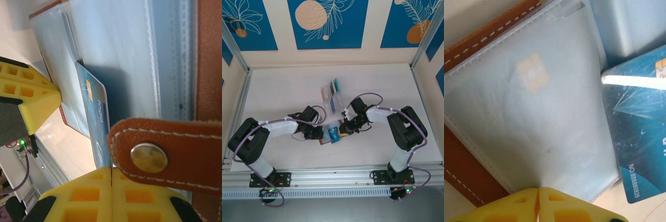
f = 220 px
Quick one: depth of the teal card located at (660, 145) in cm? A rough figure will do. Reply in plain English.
Along the camera's viewing axis, the teal card located at (660, 145) is 11 centimetres out.
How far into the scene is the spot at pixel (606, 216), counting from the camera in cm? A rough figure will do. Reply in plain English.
Measured from the camera, the spot at pixel (606, 216) is 7 centimetres away.
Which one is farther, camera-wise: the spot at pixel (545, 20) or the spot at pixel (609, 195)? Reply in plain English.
Ranking the spot at pixel (545, 20) and the spot at pixel (609, 195) by depth, the farther comes out as the spot at pixel (609, 195).
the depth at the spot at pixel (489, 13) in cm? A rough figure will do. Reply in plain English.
Relative to the camera, the spot at pixel (489, 13) sits at a depth of 7 centimetres.
